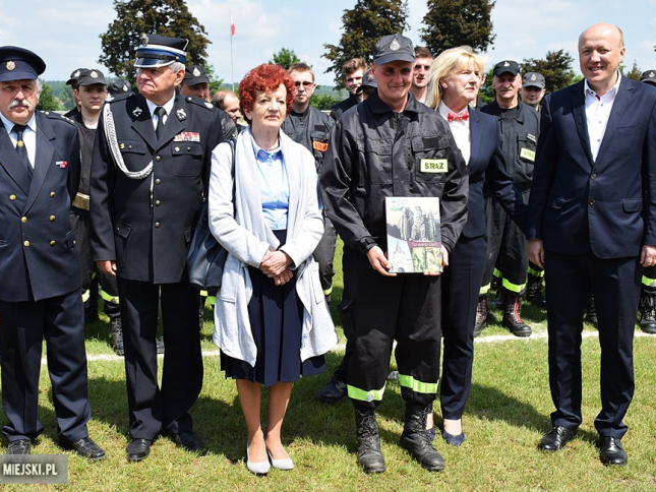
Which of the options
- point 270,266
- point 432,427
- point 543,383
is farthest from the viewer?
point 543,383

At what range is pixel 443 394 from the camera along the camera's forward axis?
4.41 metres

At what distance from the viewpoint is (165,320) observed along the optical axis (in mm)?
4166

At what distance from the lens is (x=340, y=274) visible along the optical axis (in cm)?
996

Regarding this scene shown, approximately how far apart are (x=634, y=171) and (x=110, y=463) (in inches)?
149

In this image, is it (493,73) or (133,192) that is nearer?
(133,192)

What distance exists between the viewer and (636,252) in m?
3.90

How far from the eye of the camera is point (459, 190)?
12.9 ft

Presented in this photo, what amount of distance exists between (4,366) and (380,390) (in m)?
2.40

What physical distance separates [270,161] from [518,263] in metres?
4.03

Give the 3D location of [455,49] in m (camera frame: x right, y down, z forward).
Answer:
(0.83, -1.28, 4.10)

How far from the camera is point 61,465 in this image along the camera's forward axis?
3893mm

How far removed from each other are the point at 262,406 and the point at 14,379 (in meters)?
1.80

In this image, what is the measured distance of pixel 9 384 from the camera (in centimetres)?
399

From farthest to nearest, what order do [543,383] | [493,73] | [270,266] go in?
[493,73] > [543,383] > [270,266]

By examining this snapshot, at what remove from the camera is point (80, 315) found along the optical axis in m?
4.15

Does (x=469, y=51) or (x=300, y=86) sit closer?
(x=469, y=51)

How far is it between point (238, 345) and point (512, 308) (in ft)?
13.6

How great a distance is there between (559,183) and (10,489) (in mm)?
3858

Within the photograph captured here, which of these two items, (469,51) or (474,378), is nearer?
(469,51)

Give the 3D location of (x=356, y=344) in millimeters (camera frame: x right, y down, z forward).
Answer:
(178, 613, 3929)

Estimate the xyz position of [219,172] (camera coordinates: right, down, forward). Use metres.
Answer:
(-0.65, -0.44, 3.74)

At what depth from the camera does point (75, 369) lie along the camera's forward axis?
410 centimetres
